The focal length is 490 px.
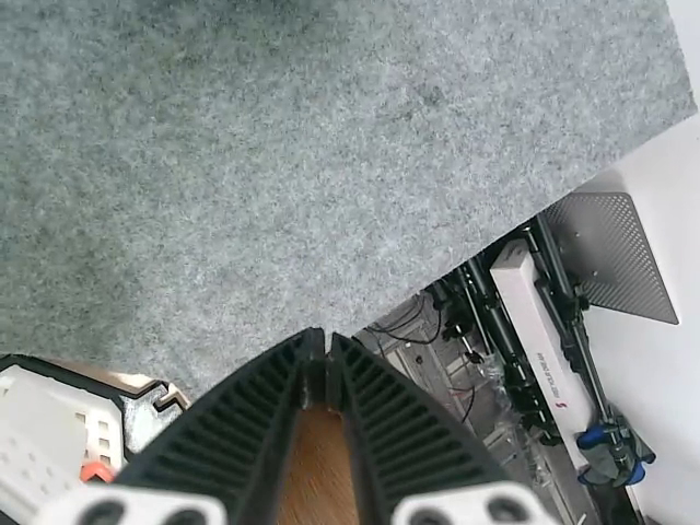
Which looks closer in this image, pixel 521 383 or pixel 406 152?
pixel 406 152

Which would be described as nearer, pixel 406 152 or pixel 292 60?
pixel 292 60

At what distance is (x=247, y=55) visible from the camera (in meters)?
0.251

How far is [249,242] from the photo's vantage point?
0.266 metres

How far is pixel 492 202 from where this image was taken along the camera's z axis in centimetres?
32.1

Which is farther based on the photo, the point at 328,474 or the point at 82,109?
the point at 328,474

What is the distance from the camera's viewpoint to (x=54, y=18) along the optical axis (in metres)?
0.218

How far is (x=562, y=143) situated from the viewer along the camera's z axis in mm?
333

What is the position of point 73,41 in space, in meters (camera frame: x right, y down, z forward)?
(-0.129, -0.100, 0.222)

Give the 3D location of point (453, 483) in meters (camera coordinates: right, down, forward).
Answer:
(0.015, 0.035, 0.079)

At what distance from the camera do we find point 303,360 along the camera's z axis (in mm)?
118

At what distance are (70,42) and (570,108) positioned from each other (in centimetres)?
29.1

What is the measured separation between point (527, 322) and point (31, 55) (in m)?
1.069

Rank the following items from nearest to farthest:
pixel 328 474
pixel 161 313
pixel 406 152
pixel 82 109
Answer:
pixel 82 109
pixel 161 313
pixel 406 152
pixel 328 474

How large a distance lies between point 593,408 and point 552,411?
104 millimetres

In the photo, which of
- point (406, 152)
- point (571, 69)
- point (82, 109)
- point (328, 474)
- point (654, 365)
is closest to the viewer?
point (82, 109)

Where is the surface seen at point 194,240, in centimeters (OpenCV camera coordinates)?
(-8.6, -1.2, 25.5)

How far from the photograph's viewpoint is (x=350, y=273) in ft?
0.958

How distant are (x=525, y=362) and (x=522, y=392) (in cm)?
9.6

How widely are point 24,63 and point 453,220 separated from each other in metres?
0.235

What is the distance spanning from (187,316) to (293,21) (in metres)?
0.164

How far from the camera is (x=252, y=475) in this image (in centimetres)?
8.1

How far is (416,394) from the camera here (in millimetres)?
104
